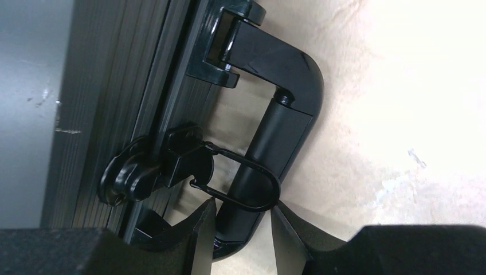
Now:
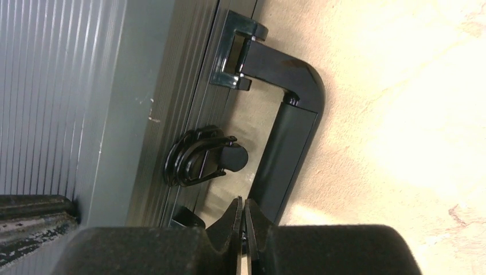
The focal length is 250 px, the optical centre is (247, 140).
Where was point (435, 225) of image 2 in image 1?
[394, 168]
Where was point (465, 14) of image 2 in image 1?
out of view
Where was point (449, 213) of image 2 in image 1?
[408, 153]
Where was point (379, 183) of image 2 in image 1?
[334, 124]
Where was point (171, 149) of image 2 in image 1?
moved
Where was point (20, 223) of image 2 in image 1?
out of view
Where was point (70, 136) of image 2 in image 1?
out of view
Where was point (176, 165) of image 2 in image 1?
moved
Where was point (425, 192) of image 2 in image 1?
[384, 131]
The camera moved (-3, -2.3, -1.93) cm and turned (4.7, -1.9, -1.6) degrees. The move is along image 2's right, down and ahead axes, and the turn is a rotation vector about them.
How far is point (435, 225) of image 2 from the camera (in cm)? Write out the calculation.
Match in image 1: (394, 168)
Lens distortion: small
Corrected for the turn = (394, 168) rotated by (-4.7, 1.9, 1.6) degrees = (406, 194)
Shift in y = 194 − 225 = -31 px
Pixels from centre = 194 − 140 = 54 px
Depth = (focal length × move down − pixels from centre × move ahead) / shift = (250 × (-2.3) − 54 × (-1.93)) / (-31) = (-575 − (-104.22)) / (-31) = -470.78 / (-31) = 15.2 cm
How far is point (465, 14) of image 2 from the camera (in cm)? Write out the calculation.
Match in image 1: out of view, so can't triangulate
Depth ≈ 12.9 cm
